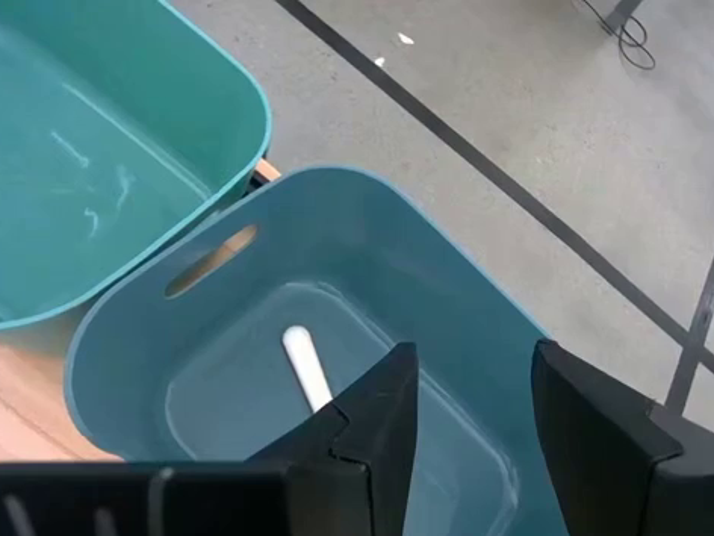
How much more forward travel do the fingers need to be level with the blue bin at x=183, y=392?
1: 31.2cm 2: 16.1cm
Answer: 2
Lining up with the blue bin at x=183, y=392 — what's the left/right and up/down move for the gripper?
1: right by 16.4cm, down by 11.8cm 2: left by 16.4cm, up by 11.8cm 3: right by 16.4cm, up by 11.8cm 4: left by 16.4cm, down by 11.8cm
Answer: 4
